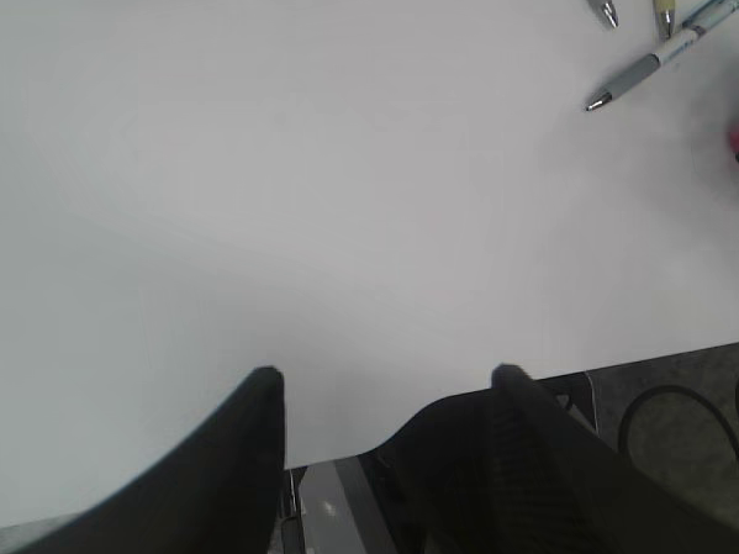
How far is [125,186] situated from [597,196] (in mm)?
289

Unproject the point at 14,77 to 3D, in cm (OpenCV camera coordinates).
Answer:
(-19.3, -10.9, 33.0)

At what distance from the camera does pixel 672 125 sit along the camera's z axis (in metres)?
0.397

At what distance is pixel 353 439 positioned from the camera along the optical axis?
0.376 meters

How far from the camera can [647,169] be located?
1.298 feet

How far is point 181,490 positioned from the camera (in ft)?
0.257

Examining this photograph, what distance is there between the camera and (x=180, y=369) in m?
0.355

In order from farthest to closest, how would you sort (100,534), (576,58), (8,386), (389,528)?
1. (389,528)
2. (576,58)
3. (8,386)
4. (100,534)

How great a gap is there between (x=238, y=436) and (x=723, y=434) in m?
1.592

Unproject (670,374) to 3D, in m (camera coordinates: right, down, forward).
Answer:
(0.671, 0.216, 1.368)

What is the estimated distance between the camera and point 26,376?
1.120 ft

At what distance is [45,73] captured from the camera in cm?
33.2

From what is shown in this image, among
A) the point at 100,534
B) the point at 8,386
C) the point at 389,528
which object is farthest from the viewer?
the point at 389,528

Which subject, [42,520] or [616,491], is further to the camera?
[42,520]

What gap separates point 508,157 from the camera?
37.9 cm

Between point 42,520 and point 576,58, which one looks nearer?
point 42,520

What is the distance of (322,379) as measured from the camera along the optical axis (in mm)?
369

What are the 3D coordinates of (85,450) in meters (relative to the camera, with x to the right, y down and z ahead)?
(-0.159, 0.097, 0.350)

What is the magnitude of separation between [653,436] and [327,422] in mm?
1234

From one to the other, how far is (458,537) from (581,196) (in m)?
0.435

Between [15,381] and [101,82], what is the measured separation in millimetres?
172

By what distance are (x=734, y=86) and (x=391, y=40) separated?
23.5 cm

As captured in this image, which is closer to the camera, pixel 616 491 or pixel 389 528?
pixel 616 491
